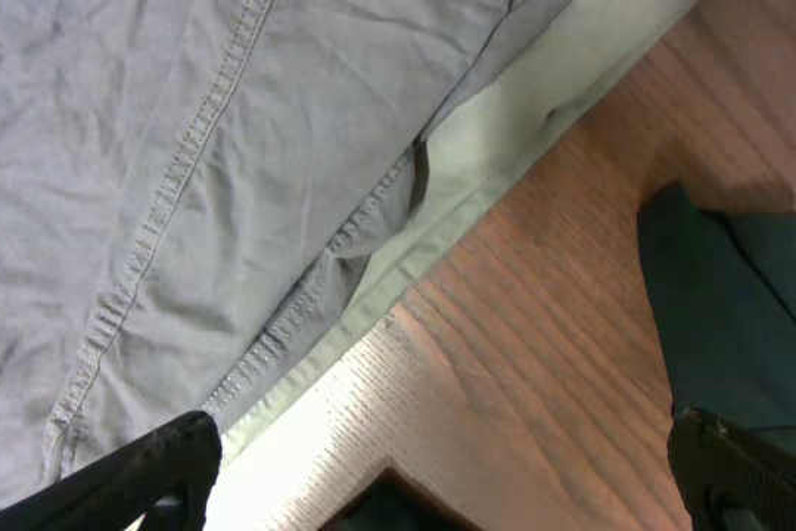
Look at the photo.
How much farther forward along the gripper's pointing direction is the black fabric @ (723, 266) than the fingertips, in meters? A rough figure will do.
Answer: 0.15 m
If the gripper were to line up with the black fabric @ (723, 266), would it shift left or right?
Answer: Right
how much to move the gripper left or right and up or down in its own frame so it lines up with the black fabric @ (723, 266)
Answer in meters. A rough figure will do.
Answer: Right by 0.14 m and down by 0.04 m
